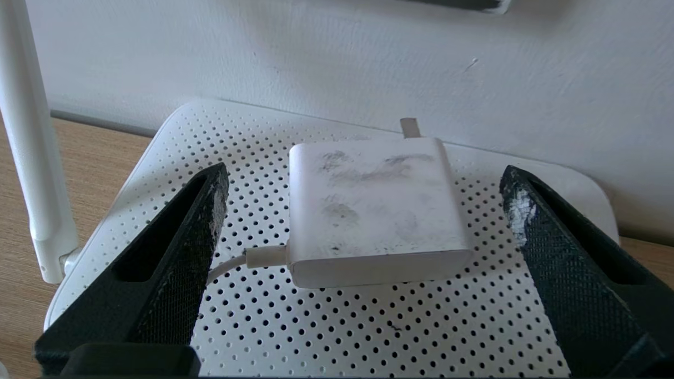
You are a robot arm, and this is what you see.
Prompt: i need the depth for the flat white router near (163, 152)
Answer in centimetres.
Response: 17.8

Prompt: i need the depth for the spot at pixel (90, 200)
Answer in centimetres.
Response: 19.8

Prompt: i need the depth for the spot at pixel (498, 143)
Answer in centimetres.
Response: 16.9

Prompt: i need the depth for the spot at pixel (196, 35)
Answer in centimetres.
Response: 14.9

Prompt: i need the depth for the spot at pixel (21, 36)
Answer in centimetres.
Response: 10.2

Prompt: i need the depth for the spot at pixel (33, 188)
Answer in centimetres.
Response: 11.6

